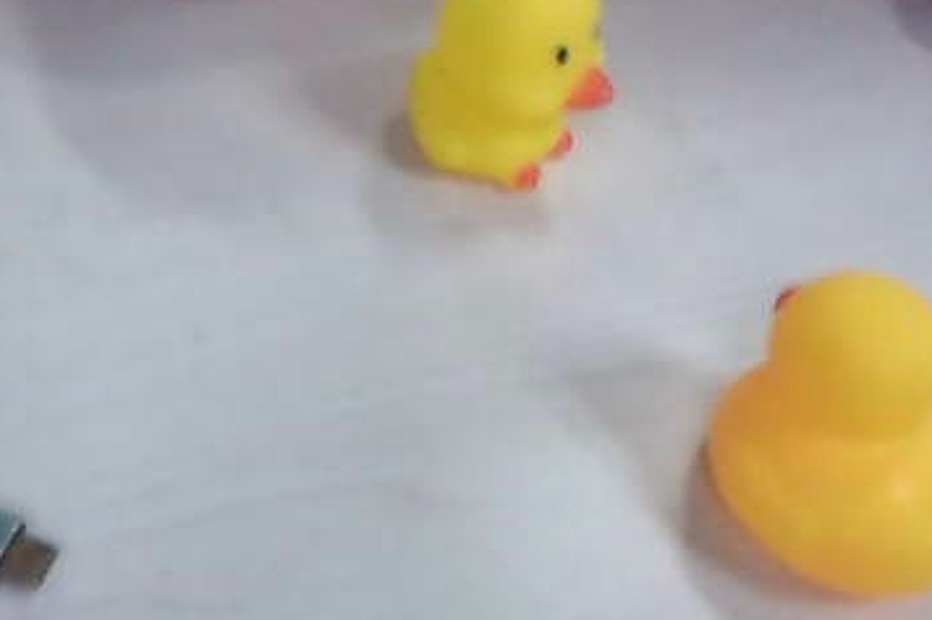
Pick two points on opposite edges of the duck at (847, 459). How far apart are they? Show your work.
Real span ~ 5.1 cm
Opposite edges: (798, 289), (887, 595)
Span in pixels = sqrt((887 - 798)**2 + (595 - 289)**2) = 319 px
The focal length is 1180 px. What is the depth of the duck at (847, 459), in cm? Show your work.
Depth = focal length * real span / span in pixels = 1180 * 5.1 / 319 = 18.9 cm
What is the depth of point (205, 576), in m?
0.199
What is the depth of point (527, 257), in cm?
25.5
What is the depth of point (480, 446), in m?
0.220
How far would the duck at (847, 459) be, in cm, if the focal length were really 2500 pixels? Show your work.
Depth = focal length * real span / span in pixels = 2500 * 5.1 / 319 = 40.0 cm
